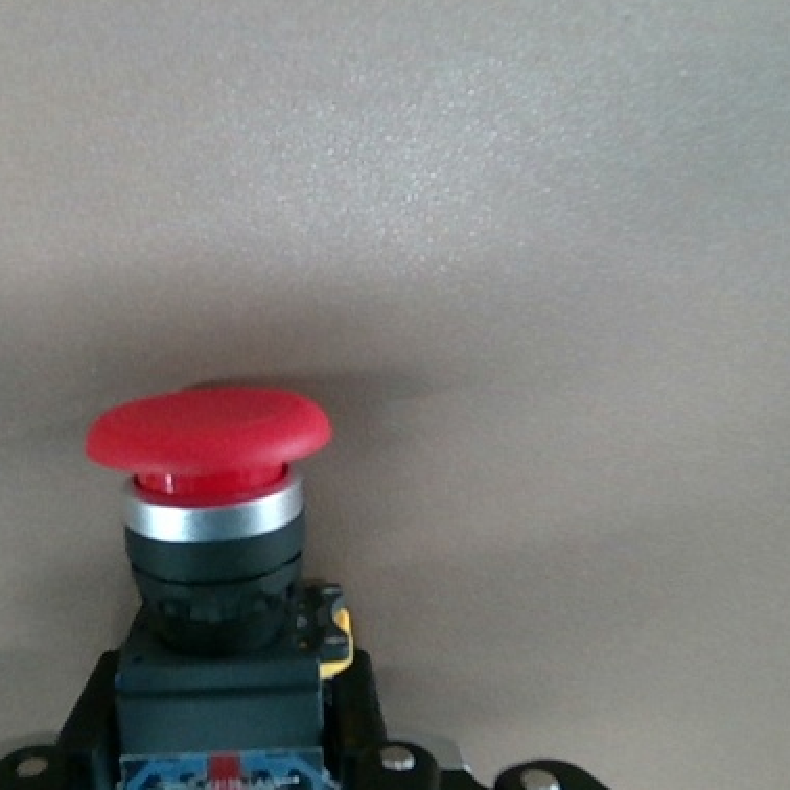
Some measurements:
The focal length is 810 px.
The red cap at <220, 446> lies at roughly 12 cm from the camera.
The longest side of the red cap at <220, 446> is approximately 4 cm.
